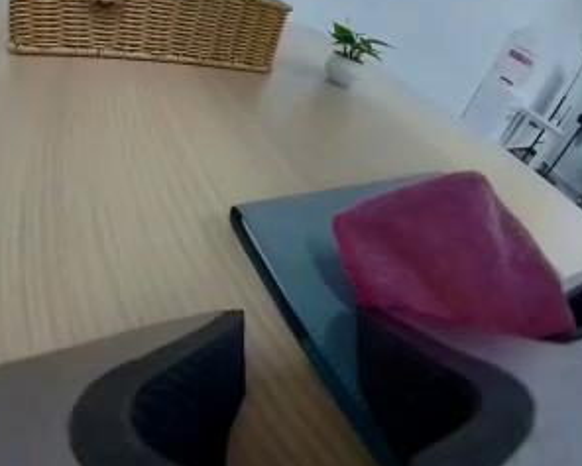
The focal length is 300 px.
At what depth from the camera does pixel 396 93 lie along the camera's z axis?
1.702ft

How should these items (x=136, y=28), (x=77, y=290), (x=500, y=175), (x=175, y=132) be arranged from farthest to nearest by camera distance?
(x=500, y=175), (x=136, y=28), (x=175, y=132), (x=77, y=290)

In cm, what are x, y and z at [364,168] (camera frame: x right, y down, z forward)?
(6.6, -5.7, 25.5)

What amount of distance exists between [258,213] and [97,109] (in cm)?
14.9

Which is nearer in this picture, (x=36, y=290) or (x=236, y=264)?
(x=36, y=290)

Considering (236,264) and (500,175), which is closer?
(236,264)

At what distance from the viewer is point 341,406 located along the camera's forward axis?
0.114 m

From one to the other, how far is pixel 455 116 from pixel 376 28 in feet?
2.397

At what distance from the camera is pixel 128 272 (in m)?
0.122

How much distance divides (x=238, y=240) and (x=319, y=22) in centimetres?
103.9

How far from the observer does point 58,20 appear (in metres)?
0.183

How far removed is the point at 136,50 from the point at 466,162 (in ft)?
1.441

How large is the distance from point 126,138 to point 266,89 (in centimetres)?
18.7

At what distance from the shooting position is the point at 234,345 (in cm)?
9.9

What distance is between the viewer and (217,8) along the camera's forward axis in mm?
251

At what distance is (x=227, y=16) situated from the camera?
0.263 m

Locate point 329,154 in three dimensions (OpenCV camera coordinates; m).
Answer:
(0.034, -0.068, 0.250)

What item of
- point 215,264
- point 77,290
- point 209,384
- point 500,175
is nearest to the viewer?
point 209,384

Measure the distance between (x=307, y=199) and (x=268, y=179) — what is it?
0.034 metres

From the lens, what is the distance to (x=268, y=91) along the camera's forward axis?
305mm

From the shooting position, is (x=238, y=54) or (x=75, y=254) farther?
(x=238, y=54)

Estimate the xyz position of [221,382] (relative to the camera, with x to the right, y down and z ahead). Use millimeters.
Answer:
(-22, 48, 92)

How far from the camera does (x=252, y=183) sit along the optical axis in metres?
0.189
